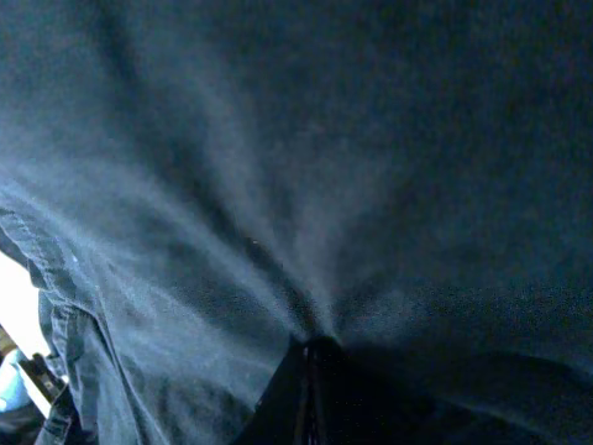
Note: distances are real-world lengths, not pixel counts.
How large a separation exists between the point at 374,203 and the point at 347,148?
1.3cm

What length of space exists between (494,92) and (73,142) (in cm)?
12.4

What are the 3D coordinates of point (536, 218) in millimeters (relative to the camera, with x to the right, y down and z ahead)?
(45, -1, 72)

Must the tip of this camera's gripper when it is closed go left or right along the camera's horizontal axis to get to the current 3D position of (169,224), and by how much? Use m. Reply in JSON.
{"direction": "left", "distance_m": 0.042}

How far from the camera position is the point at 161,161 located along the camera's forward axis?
11.9 centimetres

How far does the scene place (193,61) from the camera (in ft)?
0.324

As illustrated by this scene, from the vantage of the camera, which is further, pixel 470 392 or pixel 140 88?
pixel 140 88

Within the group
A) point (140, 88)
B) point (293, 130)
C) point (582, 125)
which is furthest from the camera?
point (140, 88)

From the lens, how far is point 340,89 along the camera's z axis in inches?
3.24

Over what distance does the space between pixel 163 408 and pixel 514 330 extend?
140 mm

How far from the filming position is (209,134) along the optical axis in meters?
0.106

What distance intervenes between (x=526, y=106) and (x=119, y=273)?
0.137 meters

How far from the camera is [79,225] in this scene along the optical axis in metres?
0.144

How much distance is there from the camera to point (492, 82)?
0.225 ft

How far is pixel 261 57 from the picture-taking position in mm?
89

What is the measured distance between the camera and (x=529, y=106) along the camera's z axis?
0.222 ft

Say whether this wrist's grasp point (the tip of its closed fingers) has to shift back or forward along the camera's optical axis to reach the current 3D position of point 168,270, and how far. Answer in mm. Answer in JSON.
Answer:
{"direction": "forward", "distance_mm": 37}

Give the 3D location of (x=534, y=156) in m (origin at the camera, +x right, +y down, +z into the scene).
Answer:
(0.042, -0.012, 0.070)

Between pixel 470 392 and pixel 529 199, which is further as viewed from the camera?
pixel 470 392

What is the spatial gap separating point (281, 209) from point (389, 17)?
0.050 m

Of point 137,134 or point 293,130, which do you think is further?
point 137,134

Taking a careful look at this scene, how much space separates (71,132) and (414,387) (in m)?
0.128

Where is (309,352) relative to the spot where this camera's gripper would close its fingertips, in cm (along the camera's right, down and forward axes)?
(0.0, -0.6, -0.7)

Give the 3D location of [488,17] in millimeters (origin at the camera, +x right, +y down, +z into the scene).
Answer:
(32, -34, 66)

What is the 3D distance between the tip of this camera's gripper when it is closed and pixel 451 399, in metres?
0.036

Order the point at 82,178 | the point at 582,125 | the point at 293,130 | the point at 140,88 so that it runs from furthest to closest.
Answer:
the point at 82,178 > the point at 140,88 > the point at 293,130 > the point at 582,125

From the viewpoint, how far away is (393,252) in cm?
8.9
